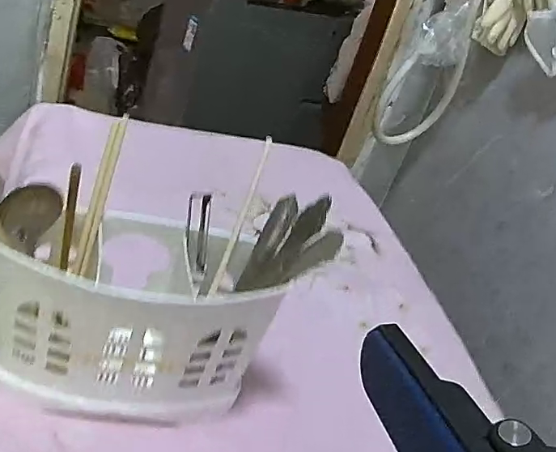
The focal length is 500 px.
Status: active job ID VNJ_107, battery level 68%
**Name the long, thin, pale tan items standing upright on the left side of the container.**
Chopsticks

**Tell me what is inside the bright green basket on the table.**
The basket is white, and it holds utensils

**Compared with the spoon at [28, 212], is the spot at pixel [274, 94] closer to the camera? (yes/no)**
no

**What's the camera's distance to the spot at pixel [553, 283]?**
779 mm

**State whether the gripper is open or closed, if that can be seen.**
Can't tell; only one finger is visible

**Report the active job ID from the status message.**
The active job ID is VNJ_107.

